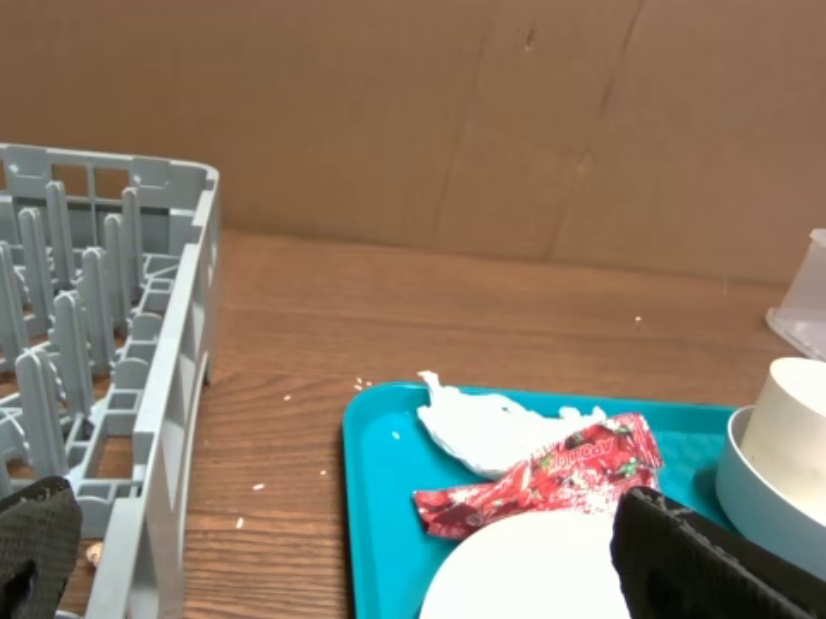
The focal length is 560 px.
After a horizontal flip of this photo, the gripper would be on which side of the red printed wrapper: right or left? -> right
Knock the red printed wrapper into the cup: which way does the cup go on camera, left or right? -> right
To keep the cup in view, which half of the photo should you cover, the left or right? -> left
